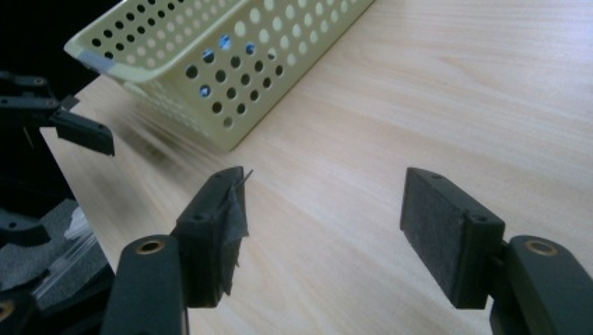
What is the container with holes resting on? The wooden-looking table
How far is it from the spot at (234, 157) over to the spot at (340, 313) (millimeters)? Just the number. 138
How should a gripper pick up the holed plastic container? Pinch one of its thin side walls at the rim and lift it gently, keeping it level.
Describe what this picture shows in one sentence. A robot gripper's black fingers are open above a light wood-grain table, with a pale yellow-green plastic basket full of round holes at the top left.
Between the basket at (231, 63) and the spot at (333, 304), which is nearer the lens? spot at (333, 304)
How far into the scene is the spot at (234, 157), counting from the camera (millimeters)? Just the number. 235
